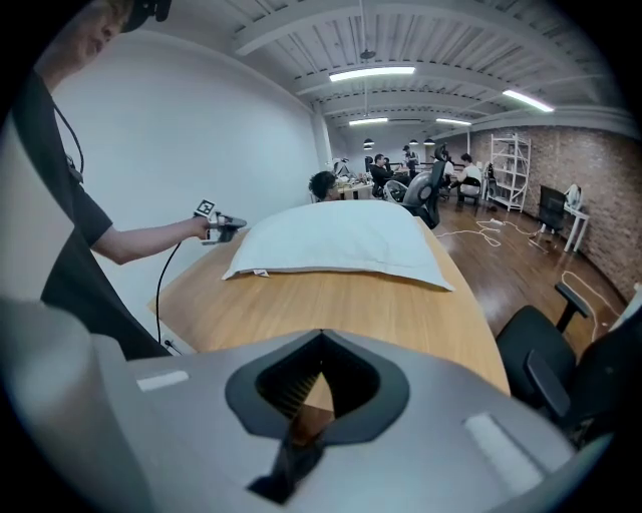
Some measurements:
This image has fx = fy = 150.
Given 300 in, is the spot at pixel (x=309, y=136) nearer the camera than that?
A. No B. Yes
B
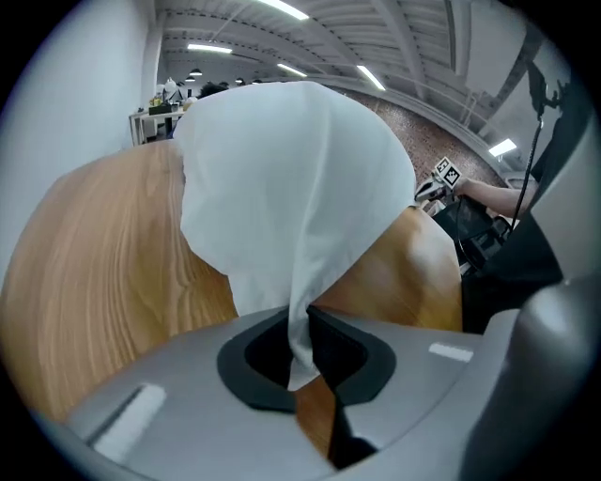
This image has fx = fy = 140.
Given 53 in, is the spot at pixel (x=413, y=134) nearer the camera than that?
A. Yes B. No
B
